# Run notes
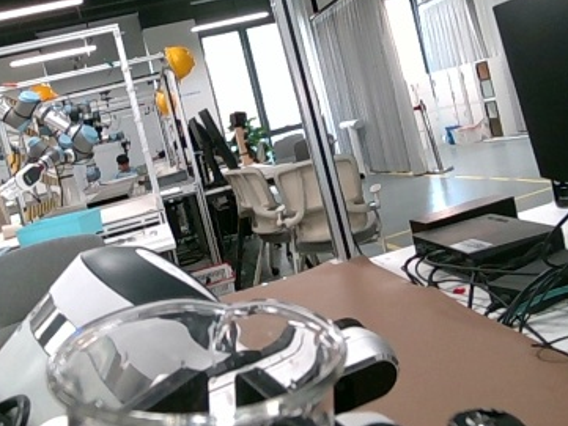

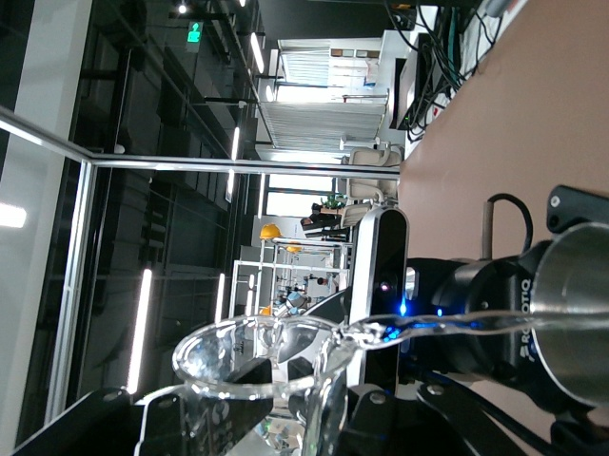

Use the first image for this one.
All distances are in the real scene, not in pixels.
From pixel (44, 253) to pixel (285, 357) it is 89 inches.
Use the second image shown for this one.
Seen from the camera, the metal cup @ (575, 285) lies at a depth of 6 inches.
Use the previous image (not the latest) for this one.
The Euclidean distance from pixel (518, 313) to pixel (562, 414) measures 10 inches.
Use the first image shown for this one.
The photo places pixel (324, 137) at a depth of 53 inches.
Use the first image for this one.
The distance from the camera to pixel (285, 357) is 5 inches.
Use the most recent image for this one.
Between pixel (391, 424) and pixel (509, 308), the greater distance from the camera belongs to pixel (509, 308).
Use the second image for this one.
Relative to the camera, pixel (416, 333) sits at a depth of 7 inches.
